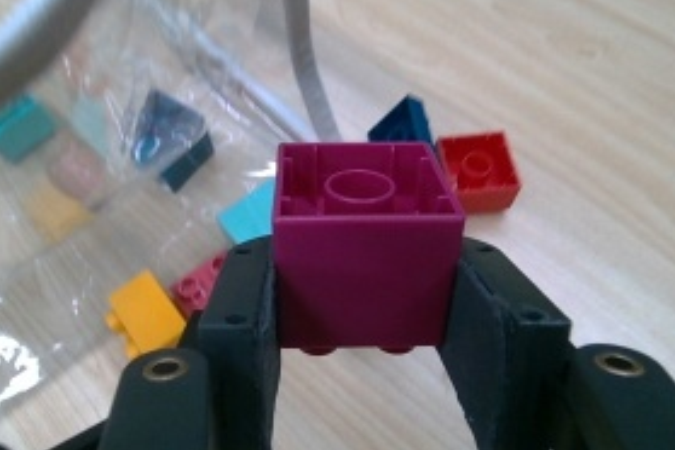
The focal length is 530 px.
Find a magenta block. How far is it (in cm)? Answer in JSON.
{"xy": [368, 214], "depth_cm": 9.3}
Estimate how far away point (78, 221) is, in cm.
25.8
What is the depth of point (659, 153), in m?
0.258
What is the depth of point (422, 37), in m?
0.303
